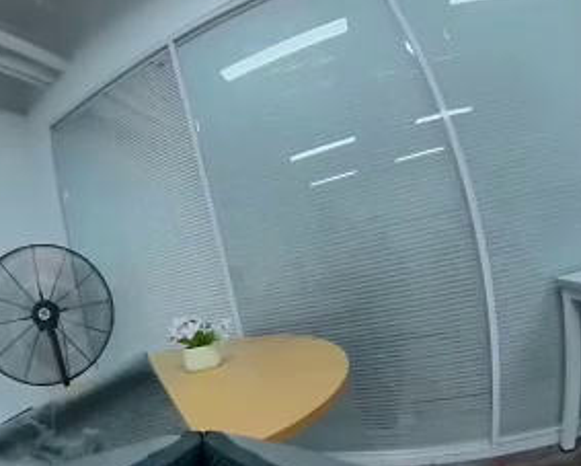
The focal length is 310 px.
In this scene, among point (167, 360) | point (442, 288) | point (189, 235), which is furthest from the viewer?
point (189, 235)

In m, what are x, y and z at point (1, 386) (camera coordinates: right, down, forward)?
(-1.589, 0.845, 1.098)

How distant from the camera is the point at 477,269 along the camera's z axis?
1233 millimetres

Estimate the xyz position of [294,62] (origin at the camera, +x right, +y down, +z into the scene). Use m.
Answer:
(0.047, -0.794, 1.416)

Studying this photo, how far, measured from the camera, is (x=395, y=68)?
1.33 meters

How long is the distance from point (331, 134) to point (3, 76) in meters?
2.48

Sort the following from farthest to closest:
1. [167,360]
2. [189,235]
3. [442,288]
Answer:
[189,235]
[442,288]
[167,360]

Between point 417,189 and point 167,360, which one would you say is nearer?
point 167,360

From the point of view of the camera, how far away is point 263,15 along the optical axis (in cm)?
145.5

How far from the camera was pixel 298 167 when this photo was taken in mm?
1396

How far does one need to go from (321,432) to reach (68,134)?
2.35m

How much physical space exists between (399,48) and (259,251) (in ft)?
3.62

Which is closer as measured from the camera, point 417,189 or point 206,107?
point 417,189

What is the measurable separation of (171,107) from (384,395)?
69.18 inches

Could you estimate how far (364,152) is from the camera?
1343 mm

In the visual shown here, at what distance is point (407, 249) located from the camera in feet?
4.25

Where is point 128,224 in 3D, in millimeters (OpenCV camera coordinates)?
(-896, -67, 1577)

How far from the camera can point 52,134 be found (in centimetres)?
175.5

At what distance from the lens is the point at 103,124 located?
1646 mm

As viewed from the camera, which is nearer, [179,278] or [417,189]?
[417,189]

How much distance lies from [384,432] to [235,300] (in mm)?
933

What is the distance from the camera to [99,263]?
161.9 cm

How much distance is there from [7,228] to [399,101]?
2.27 metres
